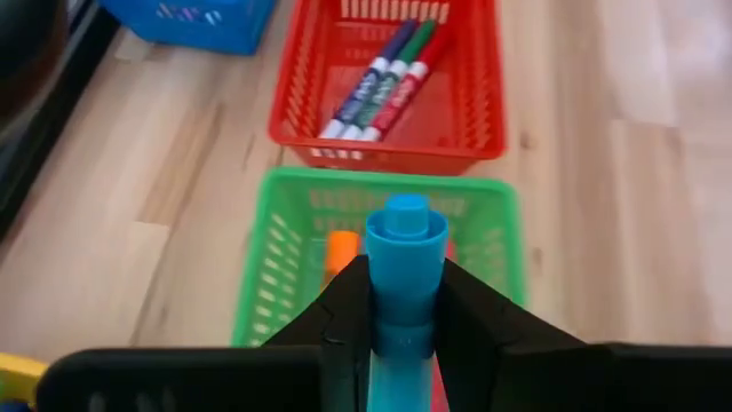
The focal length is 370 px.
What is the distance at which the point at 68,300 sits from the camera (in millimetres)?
201

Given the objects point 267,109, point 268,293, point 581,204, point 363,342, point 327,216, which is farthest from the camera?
point 267,109

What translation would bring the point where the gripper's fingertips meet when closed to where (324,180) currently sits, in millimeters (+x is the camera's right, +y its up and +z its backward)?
(-30, 32, -57)

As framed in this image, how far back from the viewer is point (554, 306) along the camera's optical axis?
0.201m

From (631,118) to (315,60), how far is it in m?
0.213

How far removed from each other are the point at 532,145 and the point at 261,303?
0.622 feet

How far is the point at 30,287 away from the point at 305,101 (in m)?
0.186

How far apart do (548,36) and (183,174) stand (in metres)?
0.274

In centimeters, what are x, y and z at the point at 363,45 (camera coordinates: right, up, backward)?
(-0.4, 11.9, -26.7)

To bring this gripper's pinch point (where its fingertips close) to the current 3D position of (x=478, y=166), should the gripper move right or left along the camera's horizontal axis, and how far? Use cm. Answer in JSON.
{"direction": "right", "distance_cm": 5.9}

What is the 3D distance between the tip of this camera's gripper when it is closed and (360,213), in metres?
0.081

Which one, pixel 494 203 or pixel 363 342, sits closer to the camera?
pixel 363 342

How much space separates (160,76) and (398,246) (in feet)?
0.843

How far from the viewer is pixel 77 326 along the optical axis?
0.196 meters

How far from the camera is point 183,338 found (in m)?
0.194

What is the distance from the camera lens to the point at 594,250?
0.212m

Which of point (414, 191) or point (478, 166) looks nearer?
point (414, 191)

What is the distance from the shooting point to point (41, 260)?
0.209 meters

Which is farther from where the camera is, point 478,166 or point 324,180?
point 478,166

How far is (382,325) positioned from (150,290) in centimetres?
17.2

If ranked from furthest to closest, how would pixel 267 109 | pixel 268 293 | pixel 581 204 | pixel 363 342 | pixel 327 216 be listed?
pixel 267 109 > pixel 581 204 > pixel 327 216 > pixel 268 293 > pixel 363 342

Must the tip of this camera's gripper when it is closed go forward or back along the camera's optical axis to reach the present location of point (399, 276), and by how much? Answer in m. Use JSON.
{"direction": "back", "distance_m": 0.029}

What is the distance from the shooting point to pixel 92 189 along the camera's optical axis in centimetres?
22.6

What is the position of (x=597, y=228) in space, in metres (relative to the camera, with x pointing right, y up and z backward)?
(0.135, -0.011, -0.217)

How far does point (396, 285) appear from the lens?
3.19 inches

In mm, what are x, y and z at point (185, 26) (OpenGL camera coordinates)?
(-120, 120, -241)

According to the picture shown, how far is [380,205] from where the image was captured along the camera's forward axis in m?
0.181
